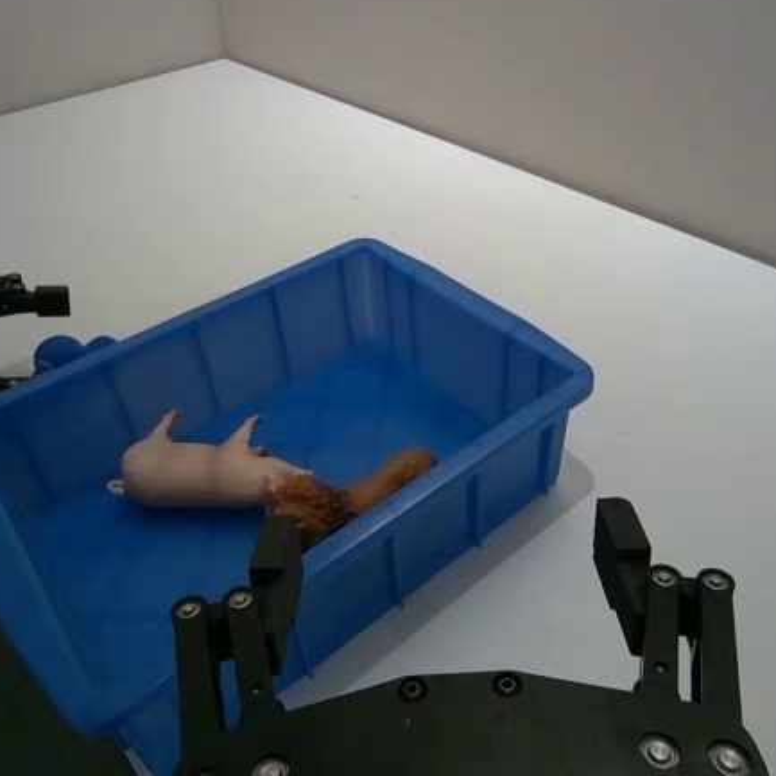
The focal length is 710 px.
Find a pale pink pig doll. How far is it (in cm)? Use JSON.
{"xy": [169, 472], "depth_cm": 34.0}
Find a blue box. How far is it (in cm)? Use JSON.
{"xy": [364, 355], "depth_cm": 44.1}
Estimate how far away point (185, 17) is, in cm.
90.2
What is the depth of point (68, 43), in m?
0.83
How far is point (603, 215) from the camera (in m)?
0.58
